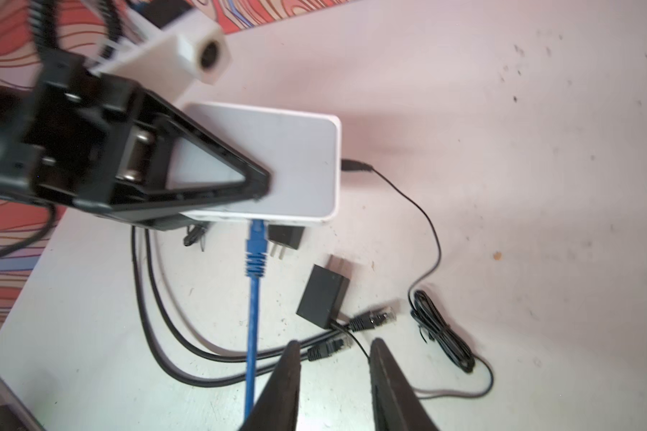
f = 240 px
With y measured downward from the top of the image, whose center has the higher y number, the switch near (298, 160) or the blue plug near (255, 246)?
a. the blue plug
b. the switch
-> a
In pixel coordinates where y counts downward from the top row, which of the switch near (298, 160) or the blue plug near (255, 246) has the smaller y value?
a. the switch
b. the blue plug
-> a
